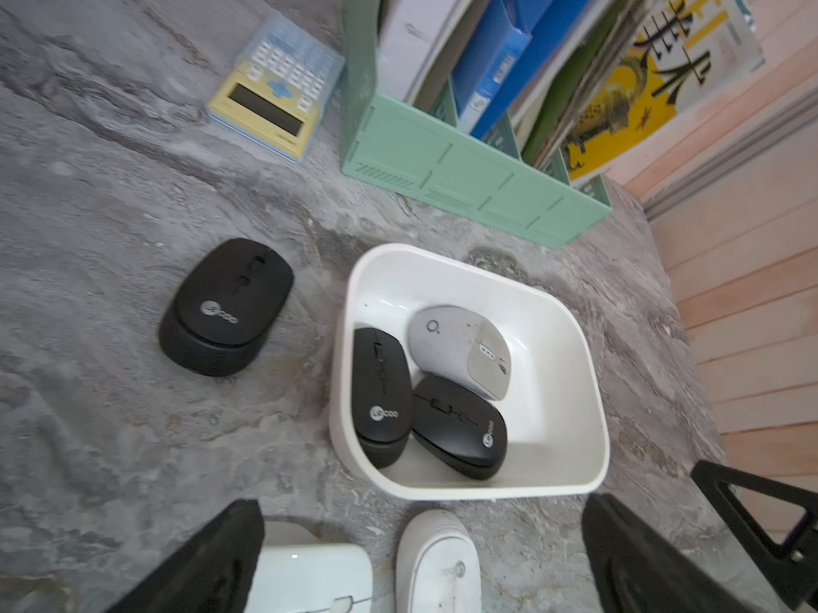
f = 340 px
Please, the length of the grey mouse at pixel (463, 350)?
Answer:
Roughly 0.101 metres.
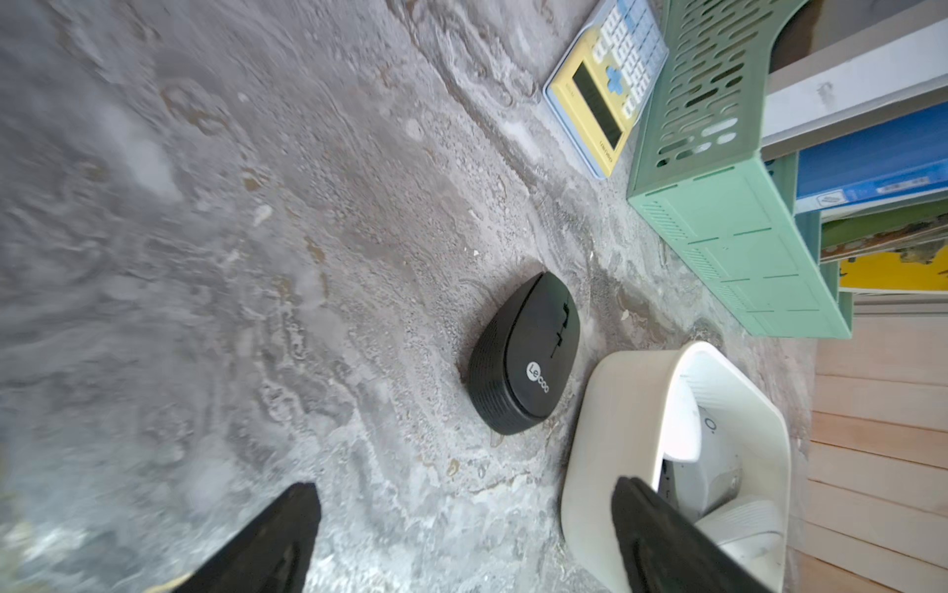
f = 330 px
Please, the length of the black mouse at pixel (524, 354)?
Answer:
Roughly 0.093 metres.
